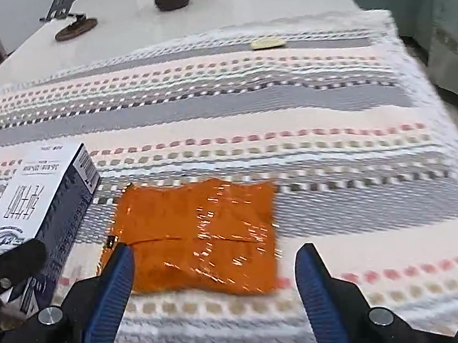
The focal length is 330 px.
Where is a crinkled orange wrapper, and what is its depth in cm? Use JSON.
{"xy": [203, 236], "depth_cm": 19.2}
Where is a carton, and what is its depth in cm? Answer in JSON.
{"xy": [41, 204], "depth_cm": 19.9}
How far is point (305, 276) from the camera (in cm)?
10.6
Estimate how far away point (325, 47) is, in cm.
35.2
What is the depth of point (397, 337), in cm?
6.4
